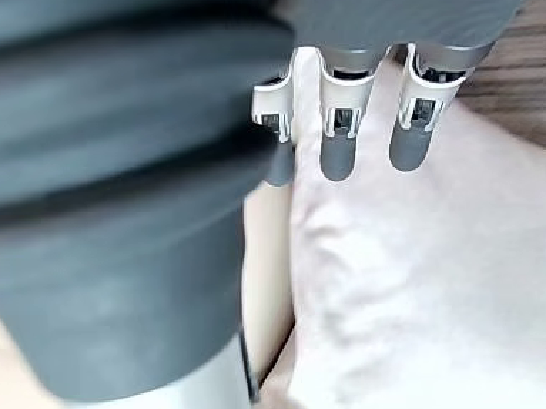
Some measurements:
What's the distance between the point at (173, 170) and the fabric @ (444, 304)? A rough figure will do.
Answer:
32 cm
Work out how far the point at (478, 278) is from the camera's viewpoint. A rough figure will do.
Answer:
34 cm
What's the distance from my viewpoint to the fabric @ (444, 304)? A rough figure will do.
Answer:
33 cm
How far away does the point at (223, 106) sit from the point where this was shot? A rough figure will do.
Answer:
6 cm
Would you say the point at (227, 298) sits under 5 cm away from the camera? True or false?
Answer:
False
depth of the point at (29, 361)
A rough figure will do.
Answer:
8 cm
